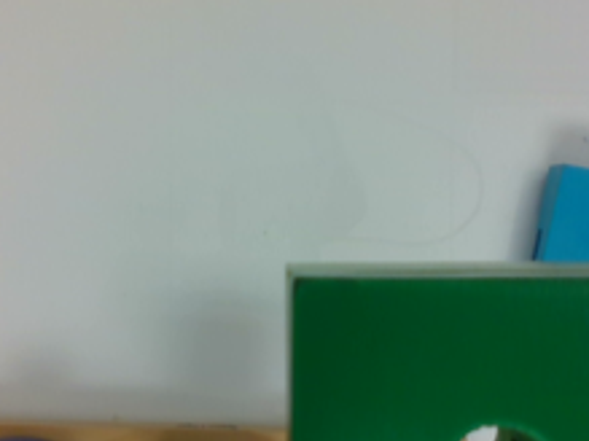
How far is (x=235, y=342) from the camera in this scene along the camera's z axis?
0.441 m

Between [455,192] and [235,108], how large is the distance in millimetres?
127

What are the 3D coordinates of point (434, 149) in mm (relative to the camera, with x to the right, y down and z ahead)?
(75, -38, 449)

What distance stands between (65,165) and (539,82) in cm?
25.6

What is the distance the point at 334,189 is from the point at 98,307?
0.142 m

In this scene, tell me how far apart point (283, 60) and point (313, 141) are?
0.149ft

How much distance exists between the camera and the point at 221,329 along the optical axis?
44.1 cm

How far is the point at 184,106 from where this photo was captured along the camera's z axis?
44.1cm

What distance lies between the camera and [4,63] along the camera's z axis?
435 millimetres

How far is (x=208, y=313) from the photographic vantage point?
1.447 ft

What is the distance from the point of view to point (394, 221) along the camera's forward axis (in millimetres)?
447

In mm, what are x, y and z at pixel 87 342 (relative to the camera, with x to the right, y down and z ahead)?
(-111, 65, 437)

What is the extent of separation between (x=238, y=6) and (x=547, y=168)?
186mm

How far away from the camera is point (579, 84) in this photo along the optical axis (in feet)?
1.486

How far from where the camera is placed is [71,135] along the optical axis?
43.7 cm

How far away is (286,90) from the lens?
44.4cm

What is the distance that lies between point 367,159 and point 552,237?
0.104 m

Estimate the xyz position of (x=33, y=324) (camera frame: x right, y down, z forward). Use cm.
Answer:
(-13.9, 5.5, 43.5)
